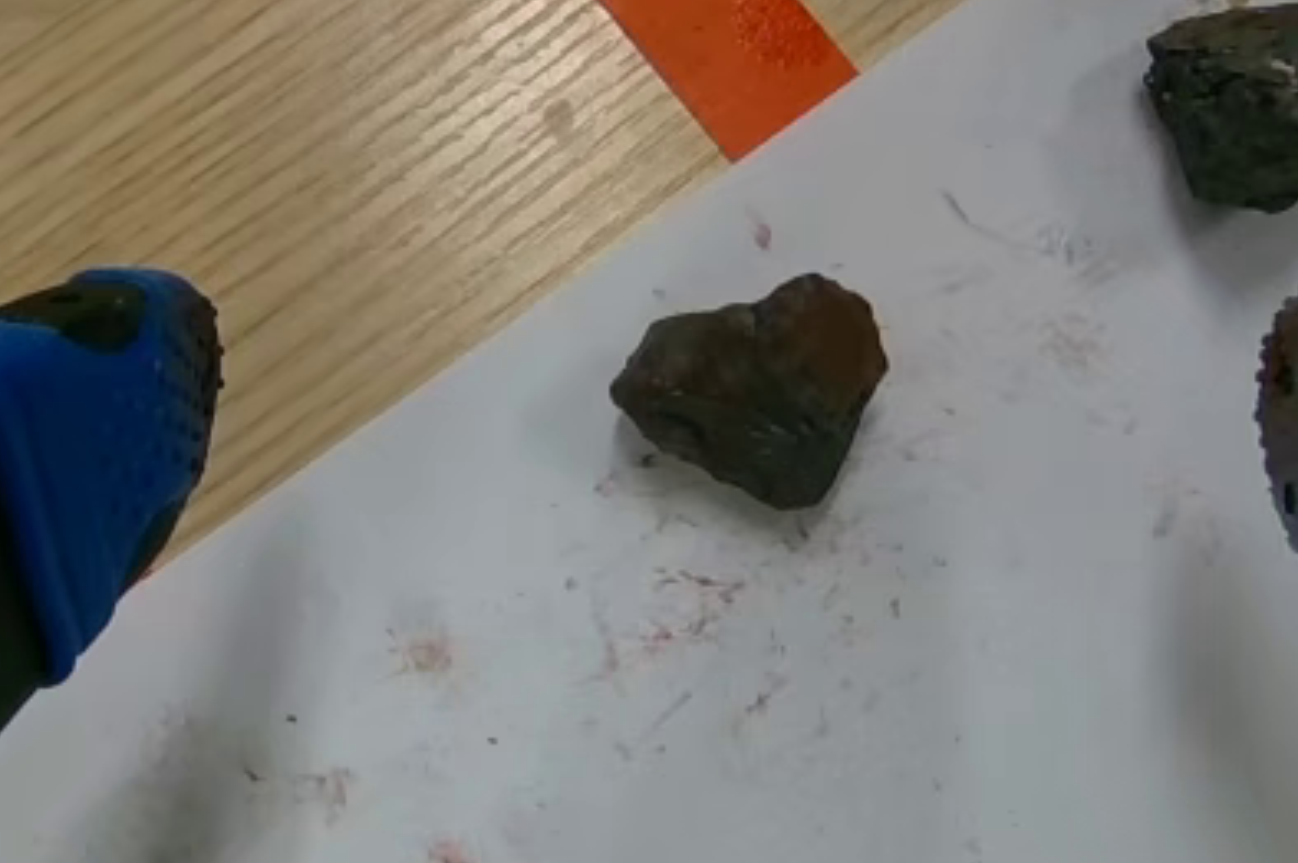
Prompt: Estimate the brown rock at (756,390)'s real width, not how big it looks in the image. (in centimeters)
Response: 2.3 cm or so.

Prompt: distance from the sheet at (943,835) to the brown rock at (756,390)? (in centimeters)
Response: They're about 5.2 cm apart.

